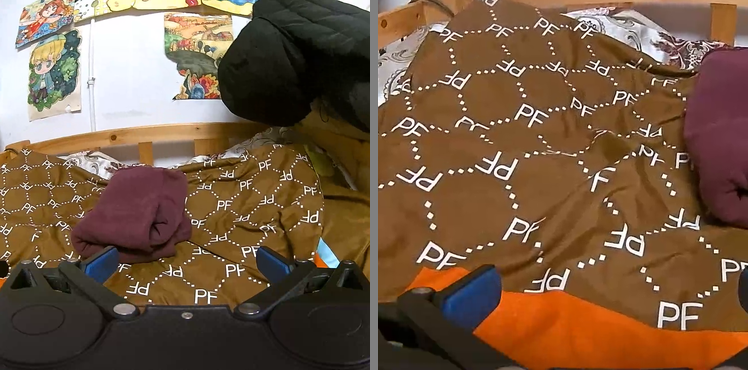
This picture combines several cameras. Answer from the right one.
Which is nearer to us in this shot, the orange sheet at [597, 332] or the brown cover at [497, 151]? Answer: The orange sheet
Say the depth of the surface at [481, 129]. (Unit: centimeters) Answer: 38.2 cm
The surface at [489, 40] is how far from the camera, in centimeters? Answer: 45.9 cm
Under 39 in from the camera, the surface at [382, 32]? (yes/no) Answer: Yes
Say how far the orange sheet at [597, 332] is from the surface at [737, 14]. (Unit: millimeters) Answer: 624 mm
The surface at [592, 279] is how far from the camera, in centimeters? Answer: 27.7 cm
